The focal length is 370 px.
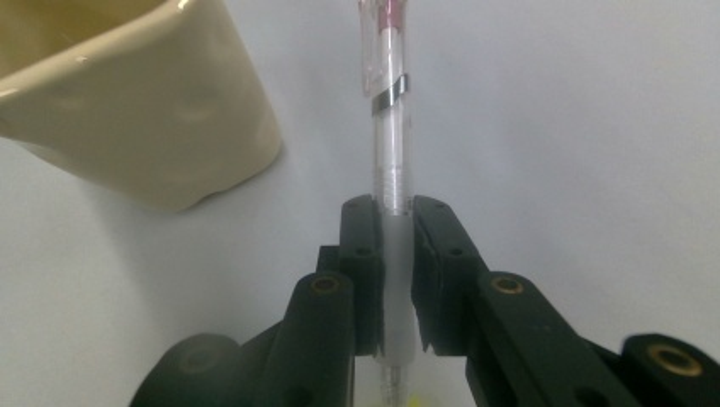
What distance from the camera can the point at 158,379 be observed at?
52 mm

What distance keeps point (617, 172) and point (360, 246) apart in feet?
0.592

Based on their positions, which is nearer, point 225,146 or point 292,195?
point 225,146

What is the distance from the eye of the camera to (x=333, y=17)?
0.233 metres

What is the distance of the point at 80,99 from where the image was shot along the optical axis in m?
0.104

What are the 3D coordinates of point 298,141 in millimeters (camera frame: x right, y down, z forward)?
(-34, -34, 207)

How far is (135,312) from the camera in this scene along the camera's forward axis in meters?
0.182

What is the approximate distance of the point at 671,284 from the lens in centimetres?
17.6

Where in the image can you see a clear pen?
(393, 128)

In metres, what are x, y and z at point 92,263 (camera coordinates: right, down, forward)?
(-0.139, 0.032, 0.190)

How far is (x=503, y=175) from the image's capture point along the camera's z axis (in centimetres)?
19.6

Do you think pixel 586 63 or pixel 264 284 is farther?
pixel 586 63

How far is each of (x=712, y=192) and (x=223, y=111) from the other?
0.239m

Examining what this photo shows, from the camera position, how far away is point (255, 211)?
0.642ft

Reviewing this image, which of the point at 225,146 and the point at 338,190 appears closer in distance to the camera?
the point at 225,146

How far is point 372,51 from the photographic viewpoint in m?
0.091

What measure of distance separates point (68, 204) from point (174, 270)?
75mm

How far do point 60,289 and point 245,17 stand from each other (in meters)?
0.188
